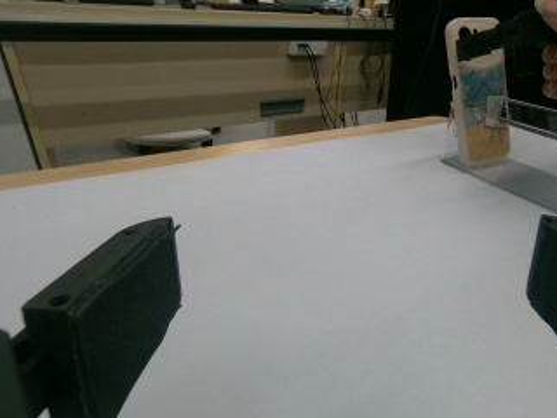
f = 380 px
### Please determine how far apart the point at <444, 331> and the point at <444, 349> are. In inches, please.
I'd say 0.6 inches.

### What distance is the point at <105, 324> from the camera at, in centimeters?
6.6 centimeters from the camera.

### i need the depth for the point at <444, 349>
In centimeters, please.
That's 20.4 centimeters.

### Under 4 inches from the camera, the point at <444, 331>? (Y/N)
N

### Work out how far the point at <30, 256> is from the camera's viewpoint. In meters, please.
0.283 meters or so.

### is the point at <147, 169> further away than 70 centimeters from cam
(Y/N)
N

